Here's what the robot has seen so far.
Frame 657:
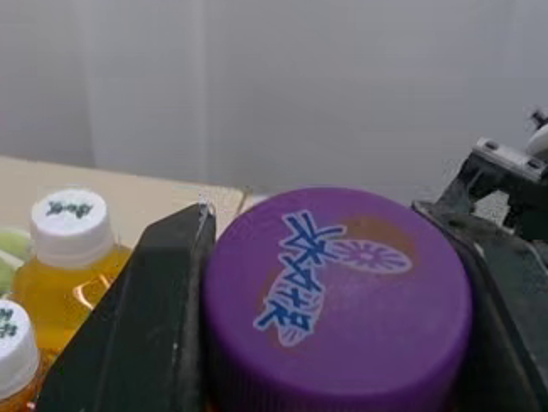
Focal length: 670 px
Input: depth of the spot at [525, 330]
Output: Around 6.6 centimeters.
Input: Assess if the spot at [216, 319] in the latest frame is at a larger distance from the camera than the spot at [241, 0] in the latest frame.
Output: No
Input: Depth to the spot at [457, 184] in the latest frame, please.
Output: 26.3 centimeters from the camera.
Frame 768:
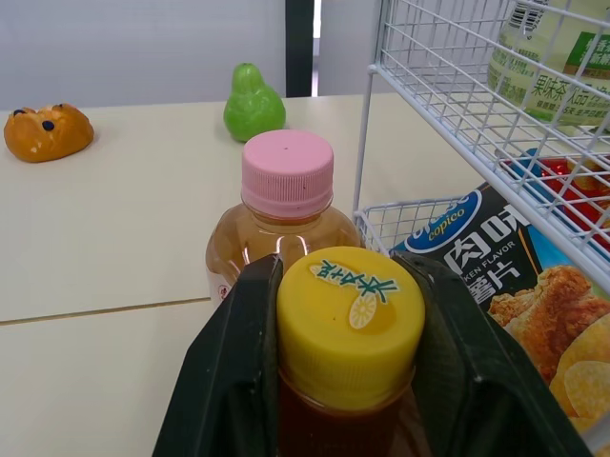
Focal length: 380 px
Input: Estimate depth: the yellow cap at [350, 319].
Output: It's about 6.9 centimeters away.
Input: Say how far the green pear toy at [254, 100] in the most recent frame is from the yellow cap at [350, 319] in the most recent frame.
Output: Around 39.5 centimeters.
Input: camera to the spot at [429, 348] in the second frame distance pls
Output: It's roughly 7.2 centimeters from the lens.
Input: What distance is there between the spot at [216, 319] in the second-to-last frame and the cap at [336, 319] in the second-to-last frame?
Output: Straight line: 1.3 centimeters.
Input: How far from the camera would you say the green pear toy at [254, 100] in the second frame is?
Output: It's about 42.3 centimeters away.
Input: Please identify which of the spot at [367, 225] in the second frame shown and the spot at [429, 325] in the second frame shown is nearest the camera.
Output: The spot at [429, 325] in the second frame shown sits closer.
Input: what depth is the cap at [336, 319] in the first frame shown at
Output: Close to 7.0 centimeters.
